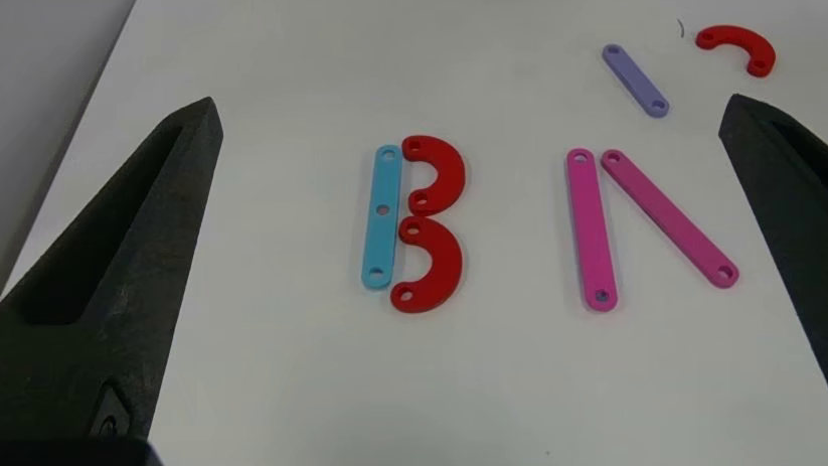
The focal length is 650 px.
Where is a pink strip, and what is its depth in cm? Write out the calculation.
Position in the image: (647, 195)
Edges: (604, 154), (732, 283)
Apparent span = √((732 − 604)² + (283 − 154)²) = 182 px
Real span ≈ 11.9 cm
Depth = focal length × real span / apparent span = 650 × 11.9 / 182 = 42.5 cm
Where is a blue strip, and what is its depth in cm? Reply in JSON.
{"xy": [387, 165], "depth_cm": 46.8}
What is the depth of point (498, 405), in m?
0.366
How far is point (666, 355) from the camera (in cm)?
37.7
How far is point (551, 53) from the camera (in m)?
0.553
